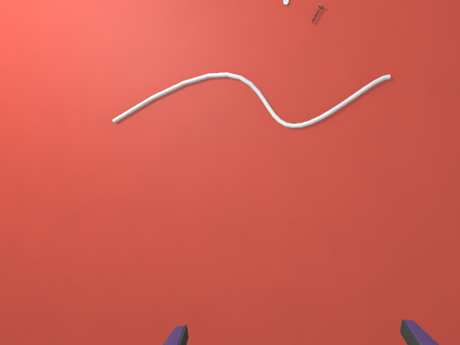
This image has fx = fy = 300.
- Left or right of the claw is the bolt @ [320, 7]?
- Right.
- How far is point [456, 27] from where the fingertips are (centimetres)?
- 40.3 centimetres.
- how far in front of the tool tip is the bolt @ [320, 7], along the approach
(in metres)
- 0.309 metres.
